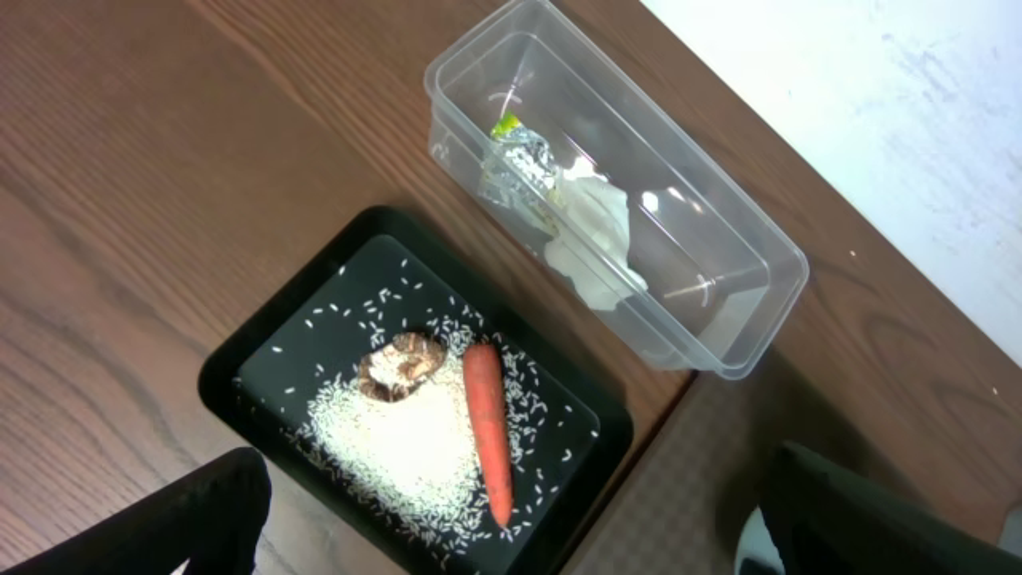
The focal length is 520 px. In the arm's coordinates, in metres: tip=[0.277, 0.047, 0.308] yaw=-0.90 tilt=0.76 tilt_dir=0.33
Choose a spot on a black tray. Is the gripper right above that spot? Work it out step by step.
Black tray: at (261, 377)
Where the gripper would land: (386, 432)
Error right in the image ≈ -0.090 m
Error up in the image ≈ 0.038 m
Image right, in the arm's axes = (cos(yaw), sin(yaw)) = (cos(-0.90), sin(-0.90)) = (0.622, -0.783)
Image up, in the arm's axes = (-sin(yaw), cos(yaw)) = (0.783, 0.622)
Move = error right · image right + error up · image up = -0.090 · (0.622, -0.783) + 0.038 · (0.783, 0.622) = (-0.026, 0.094) m
Goal = tip + move = (0.277, 0.047) + (-0.026, 0.094) = (0.251, 0.141) m
Distance to move = √((-0.026)² + 0.094²) = 0.098 m
Lined up (within 0.02 m)? 0.098 ≥ 0.02, so no
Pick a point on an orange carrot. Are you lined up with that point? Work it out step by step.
Orange carrot: at (484, 385)
Where the gripper would land: (386, 432)
Error right in the image ≈ 0.069 m
Error up in the image ≈ 0.035 m
Image right, in the arm's axes = (cos(yaw), sin(yaw)) = (cos(-0.90), sin(-0.90)) = (0.622, -0.783)
Image up, in the arm's axes = (-sin(yaw), cos(yaw)) = (0.783, 0.622)
Move = error right · image right + error up · image up = 0.069 · (0.622, -0.783) + 0.035 · (0.783, 0.622) = (0.070, -0.032) m
Goal = tip + move = (0.277, 0.047) + (0.070, -0.032) = (0.347, 0.015) m
Distance to move = √(0.070² + (-0.032)²) = 0.077 m
Lined up (within 0.02 m)? 0.077 ≥ 0.02, so no
